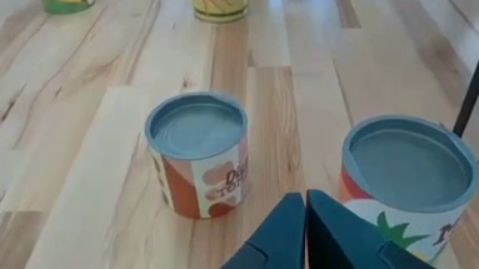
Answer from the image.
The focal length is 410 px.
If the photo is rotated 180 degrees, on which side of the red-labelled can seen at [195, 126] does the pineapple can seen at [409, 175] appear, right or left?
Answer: left
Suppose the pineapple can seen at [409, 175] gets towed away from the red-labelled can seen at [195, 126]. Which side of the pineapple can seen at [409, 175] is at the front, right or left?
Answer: right
